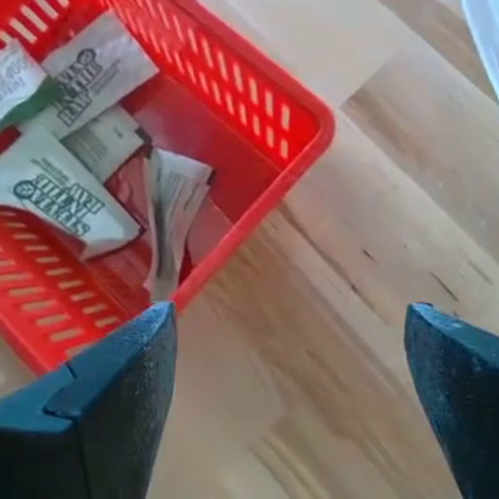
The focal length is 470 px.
In the image, the sideways direction toward the basket at <224, 110> for the gripper is left.
Compared with the jaws, the packet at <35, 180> is further to the left in the image.
